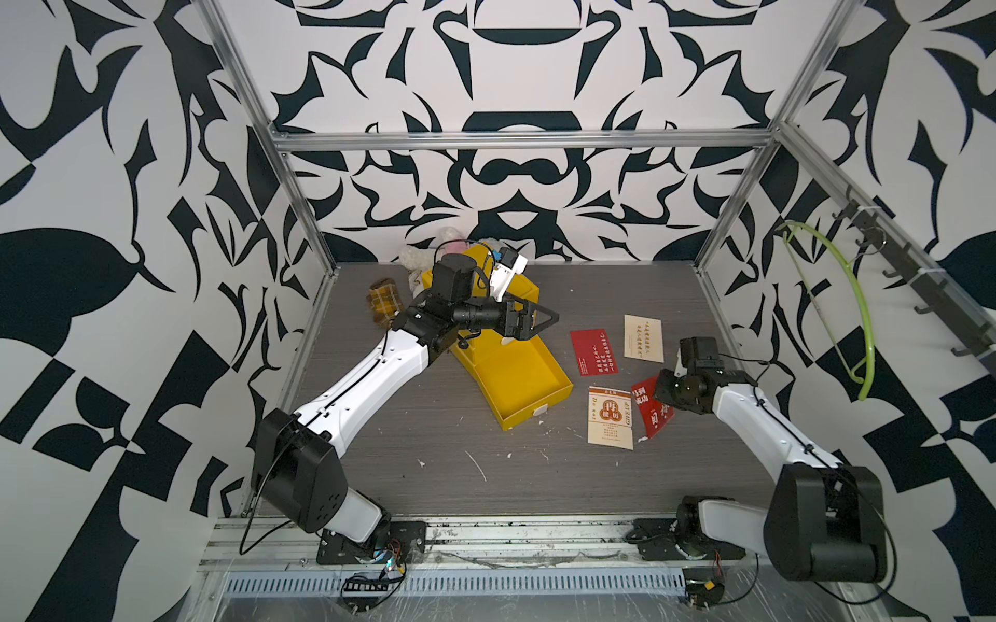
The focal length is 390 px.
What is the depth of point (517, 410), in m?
0.85
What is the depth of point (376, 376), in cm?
49.9
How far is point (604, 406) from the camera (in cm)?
93.4
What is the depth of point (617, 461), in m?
0.85
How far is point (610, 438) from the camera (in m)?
0.89
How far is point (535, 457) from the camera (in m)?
0.86
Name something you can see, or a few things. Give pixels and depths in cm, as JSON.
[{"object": "cream postcard red emblem", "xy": [610, 422], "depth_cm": 90.4}, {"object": "beige postcard", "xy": [643, 342], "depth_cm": 105.1}, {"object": "green cable loop", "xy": [786, 227], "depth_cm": 91.0}]
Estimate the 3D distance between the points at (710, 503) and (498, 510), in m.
0.39
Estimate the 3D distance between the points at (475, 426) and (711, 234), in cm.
89.7
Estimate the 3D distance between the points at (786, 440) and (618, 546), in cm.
42.6
